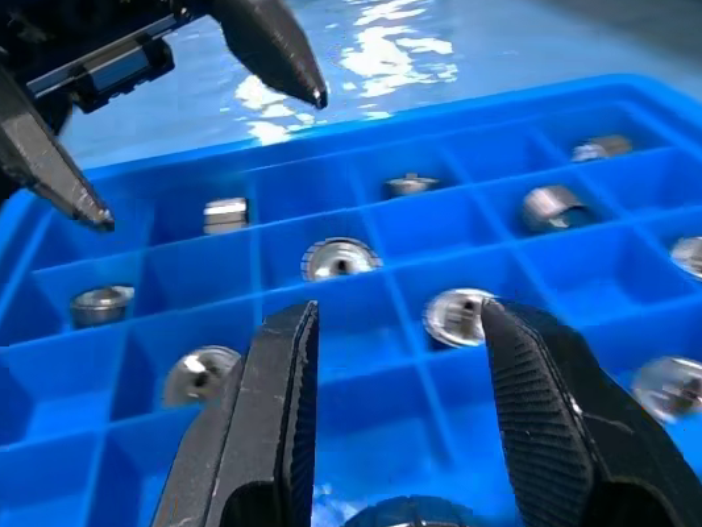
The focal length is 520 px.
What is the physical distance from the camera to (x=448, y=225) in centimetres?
26.0

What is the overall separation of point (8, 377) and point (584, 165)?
275mm

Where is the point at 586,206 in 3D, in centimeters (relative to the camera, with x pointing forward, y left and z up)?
(24.1, -10.8, 2.6)

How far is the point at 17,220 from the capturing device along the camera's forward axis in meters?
0.245

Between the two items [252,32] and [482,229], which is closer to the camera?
[252,32]

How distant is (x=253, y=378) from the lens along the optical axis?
0.241ft

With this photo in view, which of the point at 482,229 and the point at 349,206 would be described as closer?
the point at 482,229

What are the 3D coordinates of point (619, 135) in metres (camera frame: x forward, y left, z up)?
(0.288, -0.148, 0.071)

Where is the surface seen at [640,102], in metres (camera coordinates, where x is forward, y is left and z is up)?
(0.279, -0.155, 0.087)

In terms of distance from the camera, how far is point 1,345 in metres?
0.202

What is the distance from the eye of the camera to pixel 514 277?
0.722 ft

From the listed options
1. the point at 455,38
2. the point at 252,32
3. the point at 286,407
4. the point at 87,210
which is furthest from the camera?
the point at 455,38

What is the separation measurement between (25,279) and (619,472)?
0.809 feet

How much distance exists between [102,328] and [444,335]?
0.135 m

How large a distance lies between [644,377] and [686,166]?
0.416 ft

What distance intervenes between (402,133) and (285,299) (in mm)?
119

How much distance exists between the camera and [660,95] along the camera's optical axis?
272 millimetres

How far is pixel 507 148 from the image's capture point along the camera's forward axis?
0.290 metres

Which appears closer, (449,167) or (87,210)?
(87,210)

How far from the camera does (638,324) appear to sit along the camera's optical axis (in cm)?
18.8

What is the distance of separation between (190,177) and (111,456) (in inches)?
5.96

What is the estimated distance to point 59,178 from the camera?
0.399ft

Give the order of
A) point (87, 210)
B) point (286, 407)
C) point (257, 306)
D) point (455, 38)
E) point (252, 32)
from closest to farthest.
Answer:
point (286, 407) → point (87, 210) → point (252, 32) → point (257, 306) → point (455, 38)
